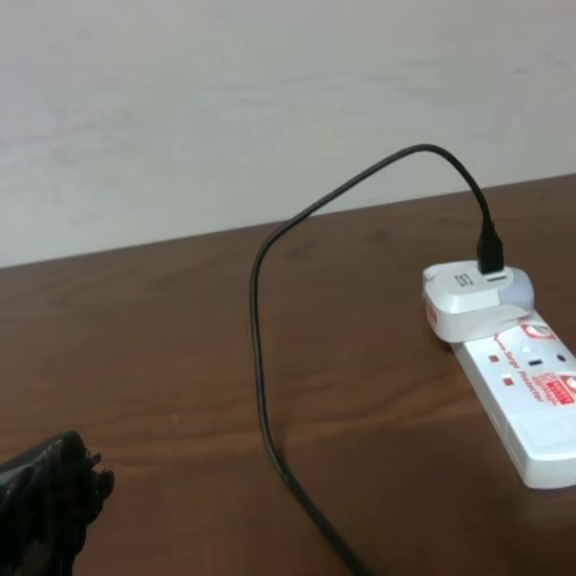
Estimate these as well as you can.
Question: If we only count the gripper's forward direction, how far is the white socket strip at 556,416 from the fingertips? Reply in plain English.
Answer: Moving straight along its axis, the tool tip reaches the level of the white socket strip at 556,416 after 0.155 meters.

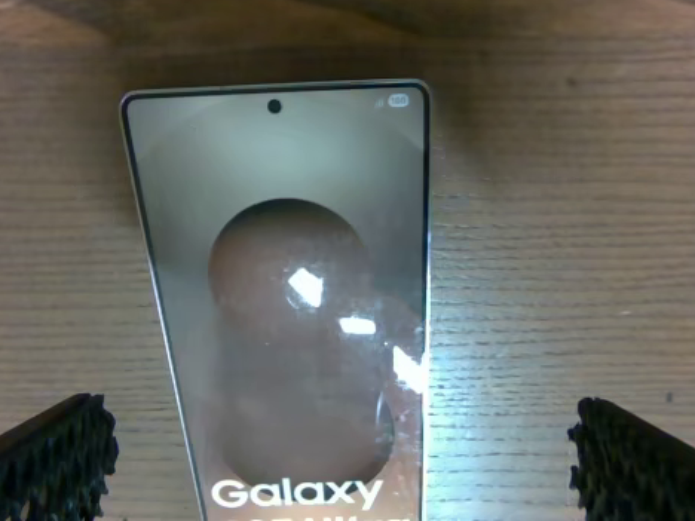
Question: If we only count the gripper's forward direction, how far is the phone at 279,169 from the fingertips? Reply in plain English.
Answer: Moving straight along its axis, the tool tip reaches the level of the phone at 279,169 after 0.050 meters.

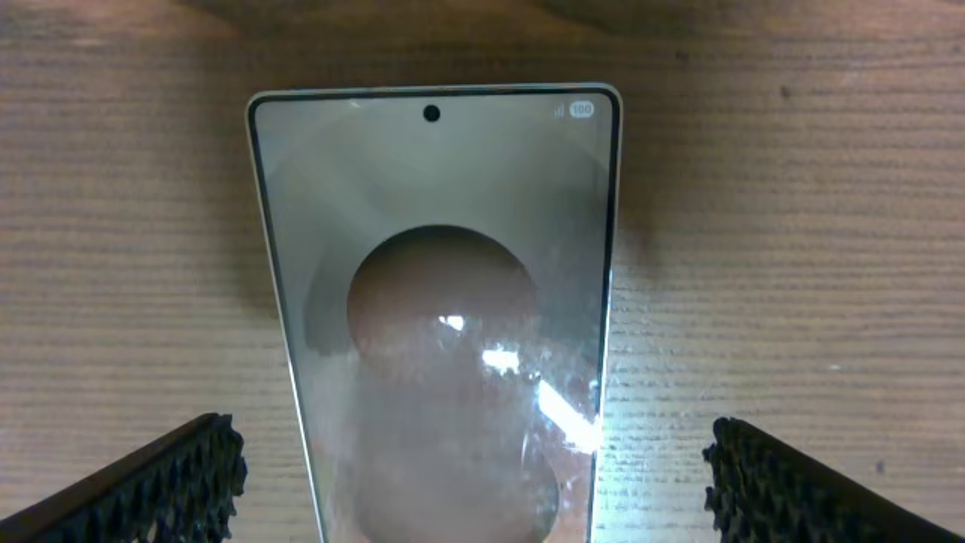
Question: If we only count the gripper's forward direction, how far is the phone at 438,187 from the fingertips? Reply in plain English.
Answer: Moving straight along its axis, the tool tip reaches the level of the phone at 438,187 after 0.032 meters.

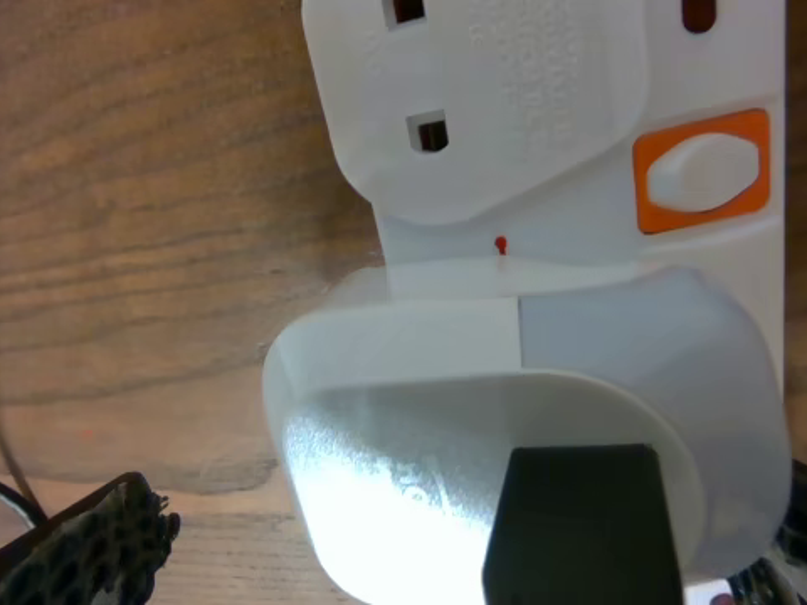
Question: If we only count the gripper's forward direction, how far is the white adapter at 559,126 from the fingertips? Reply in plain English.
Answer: Moving straight along its axis, the tool tip reaches the level of the white adapter at 559,126 after 0.008 meters.

